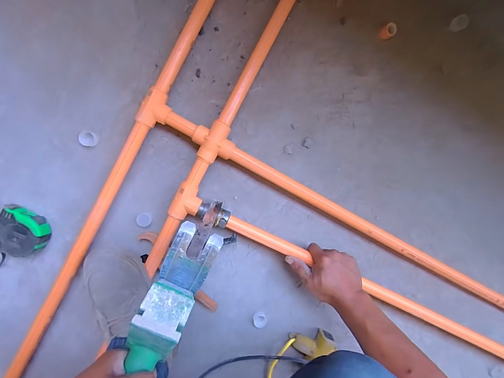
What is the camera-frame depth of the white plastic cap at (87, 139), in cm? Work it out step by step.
Opposite edges: (78, 139), (98, 139)
Physical span parallel to the image plane: about 3.9 cm
Span in the image = 98 - 78 = 20 px
Focal length: about 250 px
Distance from the camera = focal length * physical span / span in the image = 250 * 3.9 / 20 = 48.8 cm
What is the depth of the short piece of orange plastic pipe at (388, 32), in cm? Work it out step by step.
Opposite edges: (379, 37), (396, 25)
Physical span parallel to the image plane: about 4.2 cm
Span in the image = sqrt((396 - 379)^2 + (37 - 25)^2) = 21 px
Distance from the camera = focal length * physical span / span in the image = 250 * 4.2 / 21 = 50.0 cm
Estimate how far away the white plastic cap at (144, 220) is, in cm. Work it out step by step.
Opposite edges: (135, 219), (152, 219)
Physical span parallel to the image plane: about 3.2 cm
Span in the image = 152 - 135 = 17 px
Distance from the camera = focal length * physical span / span in the image = 250 * 3.2 / 17 = 47.1 cm
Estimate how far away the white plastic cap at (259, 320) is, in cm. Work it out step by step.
Opposite edges: (259, 311), (259, 328)
Physical span parallel to the image plane: about 3.8 cm
Span in the image = 328 - 311 = 17 px
Distance from the camera = focal length * physical span / span in the image = 250 * 3.8 / 17 = 55.9 cm
